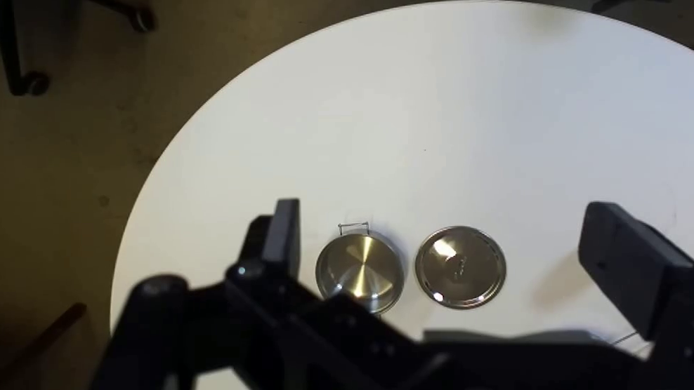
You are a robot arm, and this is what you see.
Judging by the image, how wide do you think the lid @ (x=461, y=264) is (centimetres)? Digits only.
10.0

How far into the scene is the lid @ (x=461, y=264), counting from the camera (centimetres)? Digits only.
58.9

